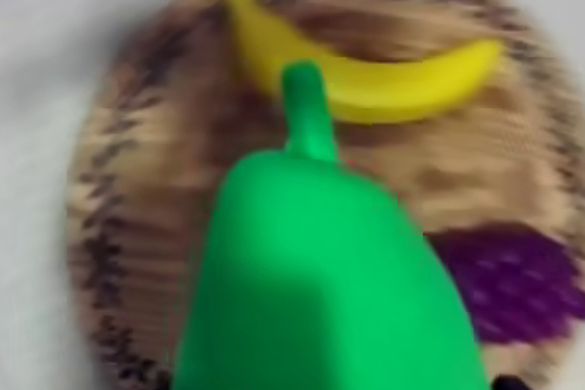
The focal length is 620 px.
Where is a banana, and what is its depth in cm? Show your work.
Location: (369, 74)
Endpoints: (234, 31), (471, 95)
Apparent size = sqrt((471 - 234)^2 + (95 - 31)^2) = 245 px
Actual size: about 12.3 cm
Depth = focal length * actual size / apparent size = 620 * 12.3 / 245 = 31.1 cm
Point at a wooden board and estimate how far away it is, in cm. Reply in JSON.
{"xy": [107, 258], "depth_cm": 29.2}
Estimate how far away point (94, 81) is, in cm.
28.4
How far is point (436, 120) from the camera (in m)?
0.333
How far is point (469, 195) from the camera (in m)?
0.343
